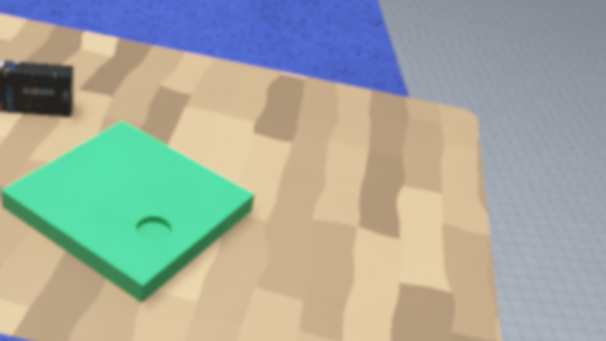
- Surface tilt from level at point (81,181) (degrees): 0°
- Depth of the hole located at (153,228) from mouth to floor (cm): 0.5 cm
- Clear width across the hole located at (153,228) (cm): 2.0 cm
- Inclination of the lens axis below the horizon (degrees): 37°
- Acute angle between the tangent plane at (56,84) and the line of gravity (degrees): 2°
